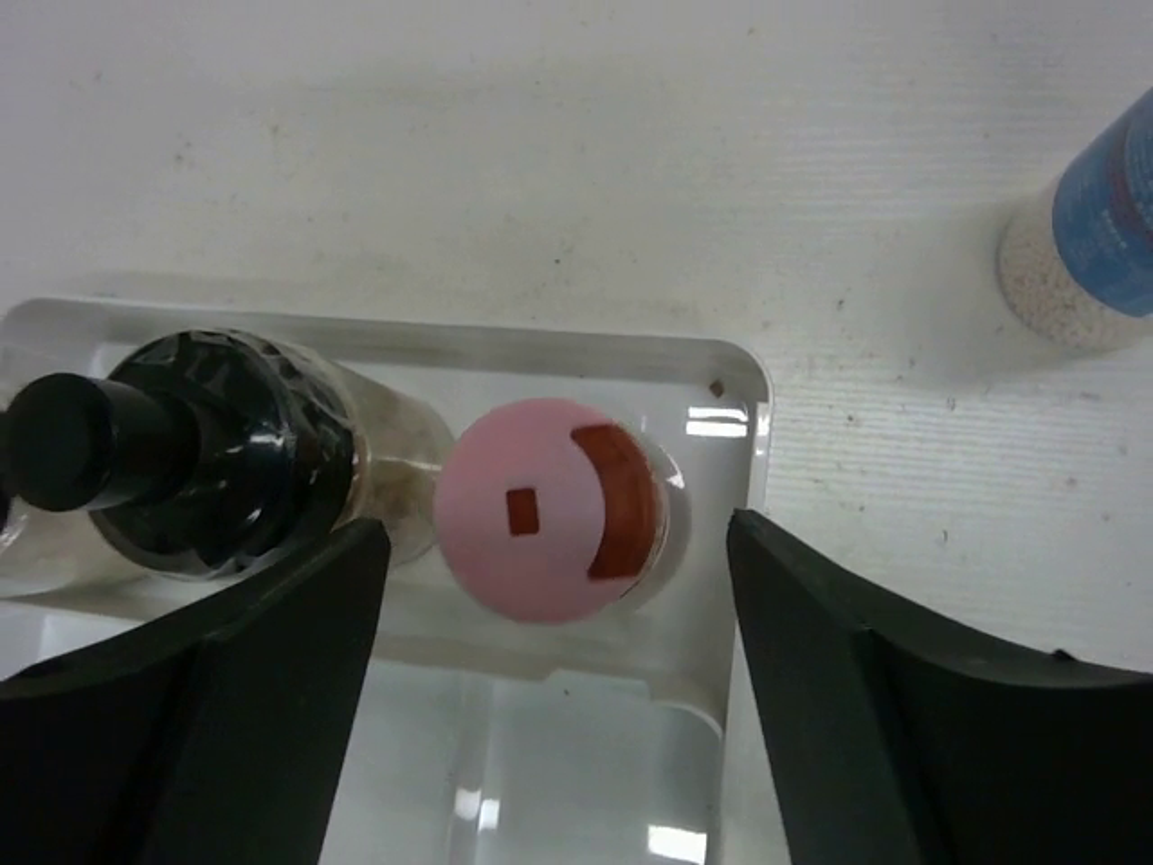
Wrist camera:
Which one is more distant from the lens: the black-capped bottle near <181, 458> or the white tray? The white tray.
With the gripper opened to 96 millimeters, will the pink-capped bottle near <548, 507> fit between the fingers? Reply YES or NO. YES
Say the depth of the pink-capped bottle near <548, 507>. About 143 millimeters.
